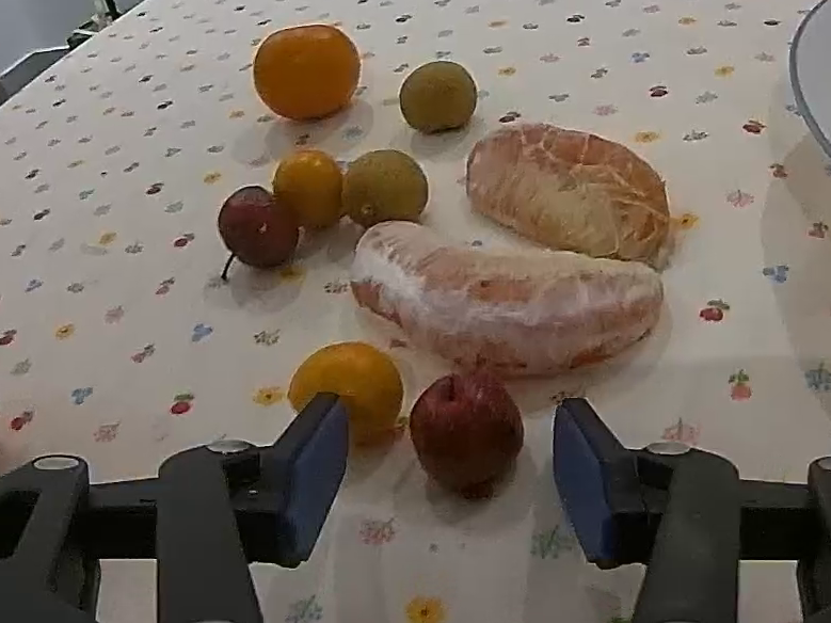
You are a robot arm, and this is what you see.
Edge to edge, the small red apple at column 464, row 425 spans 2.4 centimeters.
The depth of the small red apple at column 464, row 425 is 16.1 centimeters.
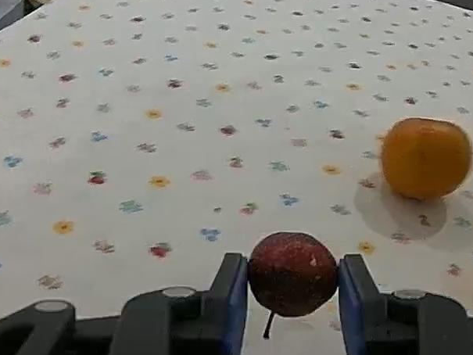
Edge to edge, the small orange fruit at column 426, row 156 spans 4.3 centimeters.
The depth of the small orange fruit at column 426, row 156 is 25.3 centimeters.
